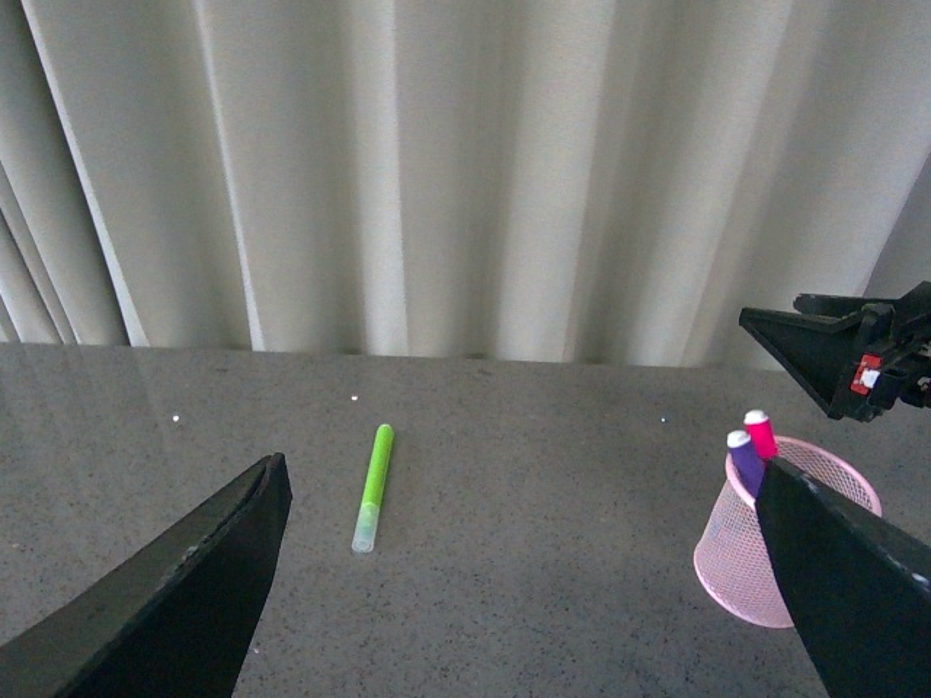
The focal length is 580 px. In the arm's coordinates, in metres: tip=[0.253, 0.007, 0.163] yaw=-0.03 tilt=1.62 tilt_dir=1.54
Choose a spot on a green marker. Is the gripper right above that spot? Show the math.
Green marker: at (374, 487)
Going straight down, the gripper lands: below the image
Offset right in the image ≈ -0.074 m
Offset up in the image ≈ 0.285 m
Image right, in the arm's axes = (cos(yaw), sin(yaw)) = (cos(-0.03), sin(-0.03)) = (1.000, -0.030)
Image up, in the arm's axes = (-sin(yaw), cos(yaw)) = (0.030, 1.000)
Move = offset right · image right + offset up · image up = -0.074 · (1.000, -0.030) + 0.285 · (0.030, 1.000) = (-0.065, 0.287) m
Goal = tip + move = (0.253, 0.007) + (-0.065, 0.287) = (0.188, 0.294) m
Length of the move = √((-0.065)² + 0.287²) = 0.294 m
Lined up (within 0.02 m)? 0.294 ≥ 0.02, so no
